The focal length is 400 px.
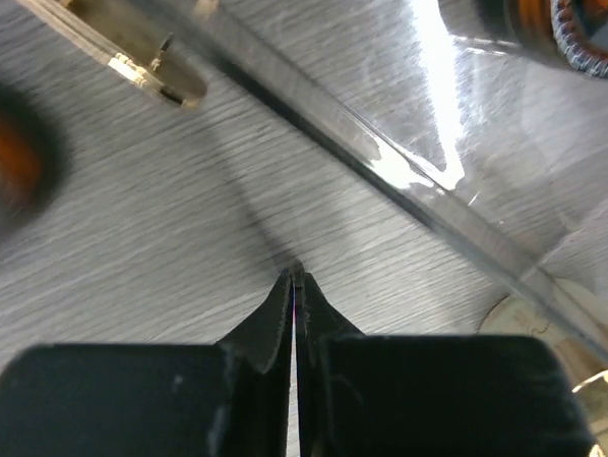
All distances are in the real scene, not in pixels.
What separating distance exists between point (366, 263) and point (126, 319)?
94mm

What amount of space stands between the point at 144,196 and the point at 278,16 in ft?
0.23

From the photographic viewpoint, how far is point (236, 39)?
0.368 feet

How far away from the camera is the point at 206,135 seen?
4.87 inches

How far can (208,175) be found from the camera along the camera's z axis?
5.10 inches

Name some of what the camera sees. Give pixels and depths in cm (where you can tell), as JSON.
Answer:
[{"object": "grey table", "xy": [183, 247], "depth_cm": 14.0}, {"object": "tan jar", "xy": [533, 313], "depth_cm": 15.5}, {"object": "clear case", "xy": [386, 166]}, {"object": "brown jar", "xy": [580, 13], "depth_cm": 8.9}]

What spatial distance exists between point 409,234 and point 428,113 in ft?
0.14

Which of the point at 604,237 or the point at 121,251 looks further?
the point at 604,237

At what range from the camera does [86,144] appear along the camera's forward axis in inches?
4.75

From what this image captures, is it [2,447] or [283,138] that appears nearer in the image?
[2,447]

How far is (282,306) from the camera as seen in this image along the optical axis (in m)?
0.11

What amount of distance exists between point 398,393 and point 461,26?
0.391 ft

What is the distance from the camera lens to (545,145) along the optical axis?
13.8 centimetres

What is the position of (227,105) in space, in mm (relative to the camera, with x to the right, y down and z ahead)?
(-23, -37, 120)

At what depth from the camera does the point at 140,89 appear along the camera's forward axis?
11.5 centimetres

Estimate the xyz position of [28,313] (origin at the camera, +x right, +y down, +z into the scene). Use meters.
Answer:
(-0.101, 0.031, 0.145)

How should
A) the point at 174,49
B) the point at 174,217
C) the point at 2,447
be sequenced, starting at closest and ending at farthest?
the point at 2,447 < the point at 174,49 < the point at 174,217

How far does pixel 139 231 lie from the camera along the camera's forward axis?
135 millimetres
